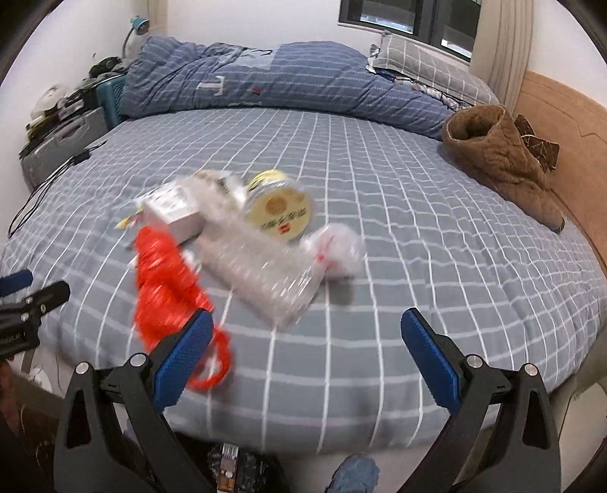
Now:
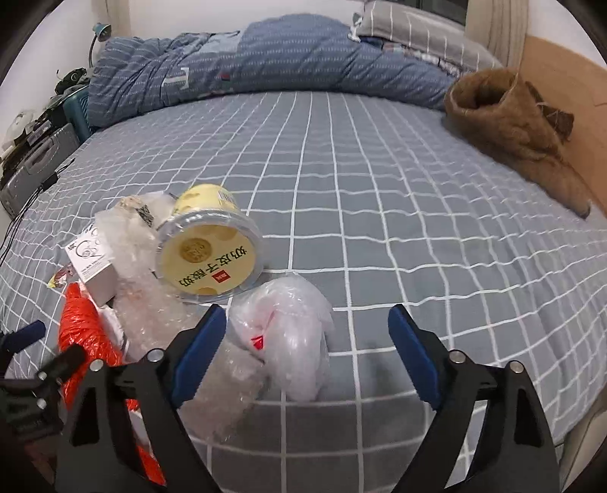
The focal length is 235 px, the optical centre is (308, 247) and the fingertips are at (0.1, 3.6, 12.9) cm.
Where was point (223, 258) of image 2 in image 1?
[291, 214]
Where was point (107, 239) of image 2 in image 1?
[191, 195]
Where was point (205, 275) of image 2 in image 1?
[275, 225]
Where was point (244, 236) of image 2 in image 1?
[308, 201]
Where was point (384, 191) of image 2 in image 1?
[388, 195]
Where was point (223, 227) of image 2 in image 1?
[299, 192]
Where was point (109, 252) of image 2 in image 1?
[192, 204]
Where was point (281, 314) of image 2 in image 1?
[336, 240]
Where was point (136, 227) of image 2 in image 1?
[215, 191]
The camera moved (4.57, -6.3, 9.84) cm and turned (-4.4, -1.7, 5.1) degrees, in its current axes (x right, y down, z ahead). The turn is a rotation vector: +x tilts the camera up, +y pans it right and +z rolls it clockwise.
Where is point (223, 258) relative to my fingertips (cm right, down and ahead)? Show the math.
Match in image 1: (291, 214)
Lens distortion: small
Without the rotation = (291, 214) rotated by (4.4, 1.7, -5.1) degrees = (294, 197)
Parallax in x = 294 − 223 = 71 px
Pixels from centre = 294 − 308 = -14 px
Depth = (focal length × move right − pixels from centre × move ahead) ÷ parallax = (235 × 4.57 − (-14) × 9.84) ÷ 71 = (1073.95 − (-137.76)) ÷ 71 = 1211.71 ÷ 71 = 17.1 cm
Right of the camera ≈ -6.5 cm
Down from the camera ≈ 0.8 cm
From the fingertips = (right, down, depth) − fingertips = (-6.5, 0.8, 17.1) − (0.1, 3.6, 12.9) = (-6.6, -2.8, 4.2) cm
Between the fingers? no
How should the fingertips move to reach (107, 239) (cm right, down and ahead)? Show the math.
Match in image 1: (191, 195)
Lens distortion: too large to triangulate
Depth ≈ 16.0 cm
Right of the camera ≈ -19.0 cm
Down from the camera ≈ -0.7 cm
From the fingertips = (right, down, depth) − fingertips = (-19.0, -0.7, 16.0) − (0.1, 3.6, 12.9) = (-19.1, -4.3, 3.1) cm
Between the fingers? no
